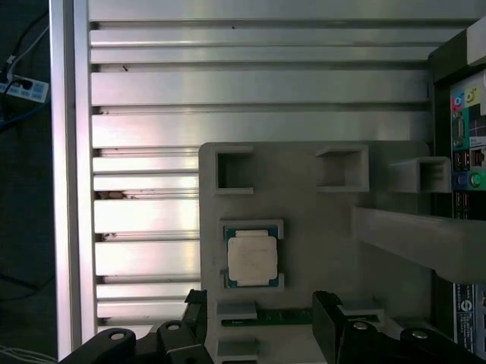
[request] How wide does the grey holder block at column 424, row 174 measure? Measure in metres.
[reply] It measures about 0.028 metres.
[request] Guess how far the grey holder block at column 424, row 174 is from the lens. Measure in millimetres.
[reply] That's 256 millimetres.
